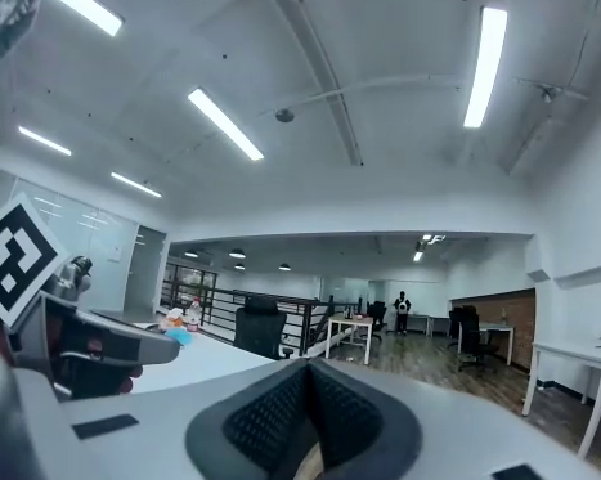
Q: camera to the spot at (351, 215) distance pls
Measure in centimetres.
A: Its depth is about 318.2 cm.
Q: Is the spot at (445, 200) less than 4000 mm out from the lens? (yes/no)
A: Yes.
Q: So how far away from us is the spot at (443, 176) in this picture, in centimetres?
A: I'd say 265.2 cm.
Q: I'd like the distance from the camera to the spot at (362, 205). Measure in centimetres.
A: Somewhere near 315.2 cm.
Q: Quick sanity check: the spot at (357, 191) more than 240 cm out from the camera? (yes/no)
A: Yes.
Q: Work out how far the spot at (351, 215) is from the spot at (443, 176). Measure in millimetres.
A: About 1646 mm.
